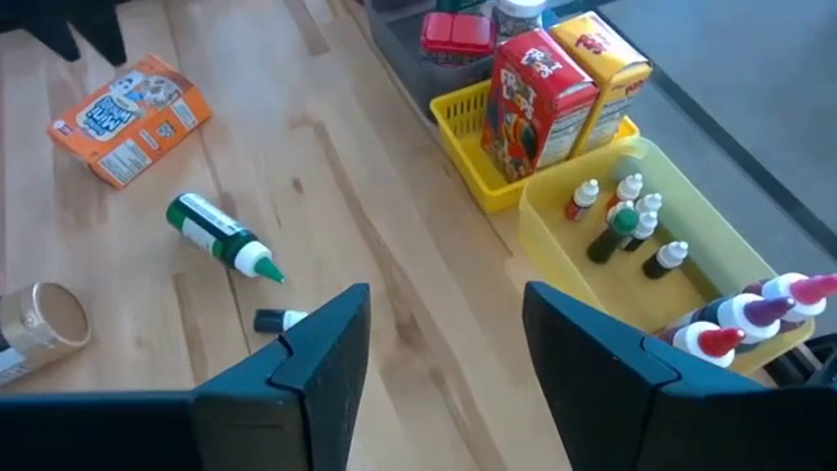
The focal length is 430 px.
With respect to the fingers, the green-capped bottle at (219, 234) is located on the left.
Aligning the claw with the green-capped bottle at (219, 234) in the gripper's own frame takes 17 cm to the left and 7 cm down.
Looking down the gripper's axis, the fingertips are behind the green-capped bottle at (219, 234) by 22 cm.
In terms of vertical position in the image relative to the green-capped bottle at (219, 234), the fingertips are further down.
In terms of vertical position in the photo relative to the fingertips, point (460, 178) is further up.
